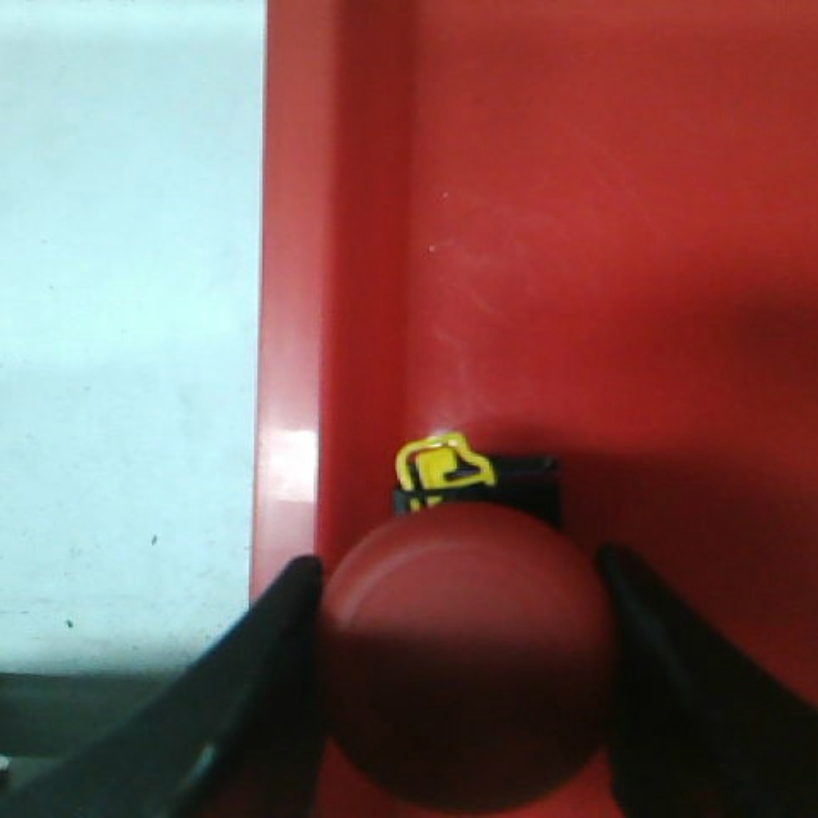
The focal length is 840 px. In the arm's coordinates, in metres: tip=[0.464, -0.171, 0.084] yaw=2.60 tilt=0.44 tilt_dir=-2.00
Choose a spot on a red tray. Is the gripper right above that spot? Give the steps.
Red tray: at (675, 246)
Going straight down, the gripper lands at: (478, 619)
Gap right in the image ~ 0.041 m
Gap up in the image ~ 0.066 m
Image right, in the arm's axes = (cos(yaw), sin(yaw)) = (cos(2.60), sin(2.60)) = (-0.857, 0.516)
Image up, in the arm's axes = (-sin(yaw), cos(yaw)) = (-0.516, -0.857)
Move = gap right * image right + gap up * image up = 0.041 * (-0.857, 0.516) + 0.066 * (-0.516, -0.857) = (-0.069, -0.035) m
Goal = tip + move = (0.464, -0.171) + (-0.069, -0.035) = (0.395, -0.206) m
Length of the move = sqrt((-0.069)**2 + (-0.035)**2) = 0.077 m
Lined up (within 0.02 m)? 0.077 >= 0.02, so no
